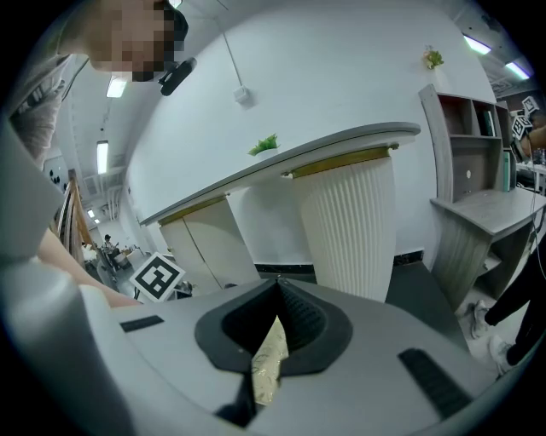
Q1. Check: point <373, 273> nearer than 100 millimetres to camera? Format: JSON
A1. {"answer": false}

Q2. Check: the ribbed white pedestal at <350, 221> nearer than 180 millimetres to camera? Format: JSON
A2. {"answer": false}

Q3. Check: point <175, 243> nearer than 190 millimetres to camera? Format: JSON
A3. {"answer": false}

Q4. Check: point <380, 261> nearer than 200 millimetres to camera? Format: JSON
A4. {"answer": false}

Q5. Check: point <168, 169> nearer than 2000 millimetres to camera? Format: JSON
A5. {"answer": true}

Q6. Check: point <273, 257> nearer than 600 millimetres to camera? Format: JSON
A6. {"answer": false}

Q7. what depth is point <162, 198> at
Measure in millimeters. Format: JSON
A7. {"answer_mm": 1307}

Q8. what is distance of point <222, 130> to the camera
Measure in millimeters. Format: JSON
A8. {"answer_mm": 754}

